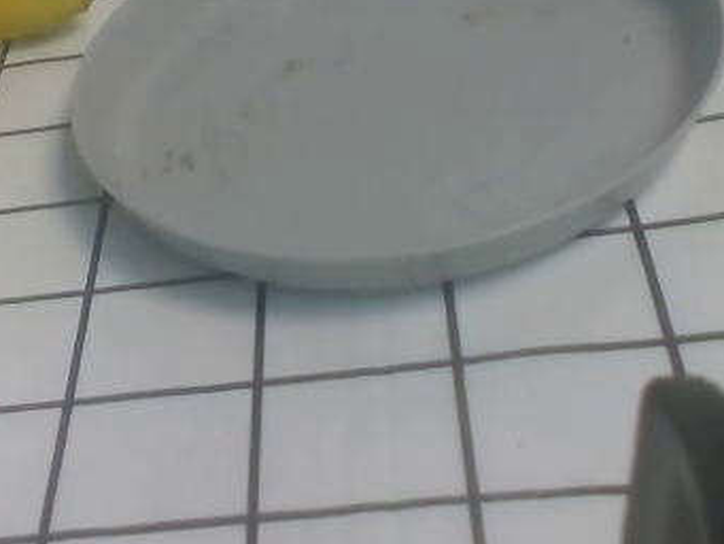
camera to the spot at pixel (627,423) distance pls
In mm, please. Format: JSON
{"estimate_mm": 292}
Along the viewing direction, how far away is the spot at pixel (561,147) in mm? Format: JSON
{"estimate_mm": 358}
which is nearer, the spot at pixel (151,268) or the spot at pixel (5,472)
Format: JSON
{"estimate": "spot at pixel (5,472)"}
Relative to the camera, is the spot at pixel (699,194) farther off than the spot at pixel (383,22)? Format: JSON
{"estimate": false}
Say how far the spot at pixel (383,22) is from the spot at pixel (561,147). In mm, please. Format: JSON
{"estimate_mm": 89}
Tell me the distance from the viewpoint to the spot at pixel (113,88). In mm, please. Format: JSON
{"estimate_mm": 399}
